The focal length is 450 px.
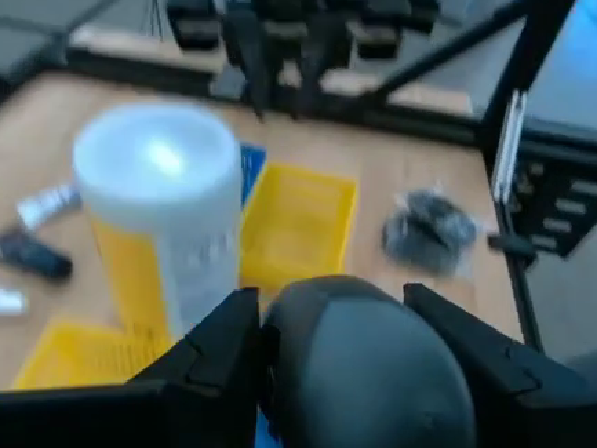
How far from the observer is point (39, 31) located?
248.4 centimetres

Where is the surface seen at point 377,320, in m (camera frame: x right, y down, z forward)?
(0.013, 0.016, 0.072)

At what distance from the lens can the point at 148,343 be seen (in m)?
0.357

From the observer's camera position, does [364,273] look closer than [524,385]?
No

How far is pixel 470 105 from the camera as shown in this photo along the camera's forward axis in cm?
78.6

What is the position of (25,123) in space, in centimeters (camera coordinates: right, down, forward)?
(-37.7, -13.9, 60.7)

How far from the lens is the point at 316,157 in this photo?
640mm

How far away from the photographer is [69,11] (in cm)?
266.6

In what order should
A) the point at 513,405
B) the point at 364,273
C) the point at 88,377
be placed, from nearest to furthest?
the point at 513,405
the point at 88,377
the point at 364,273

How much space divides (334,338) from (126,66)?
75.8 cm

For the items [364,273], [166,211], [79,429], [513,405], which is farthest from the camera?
[364,273]

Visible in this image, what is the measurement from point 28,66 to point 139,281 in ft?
1.834

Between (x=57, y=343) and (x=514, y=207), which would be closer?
(x=57, y=343)

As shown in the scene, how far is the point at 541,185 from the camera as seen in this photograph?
0.708 metres

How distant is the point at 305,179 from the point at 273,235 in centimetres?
7.6

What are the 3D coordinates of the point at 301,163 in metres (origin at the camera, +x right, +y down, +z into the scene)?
(0.004, -0.085, 0.628)

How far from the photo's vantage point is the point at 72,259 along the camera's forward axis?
0.465 meters

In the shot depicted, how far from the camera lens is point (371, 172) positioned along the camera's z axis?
63.4cm

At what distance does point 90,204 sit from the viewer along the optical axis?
0.884ft

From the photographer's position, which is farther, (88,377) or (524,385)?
(88,377)

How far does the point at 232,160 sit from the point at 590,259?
181.2 centimetres

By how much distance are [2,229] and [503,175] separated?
630mm

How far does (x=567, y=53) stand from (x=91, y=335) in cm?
354.3
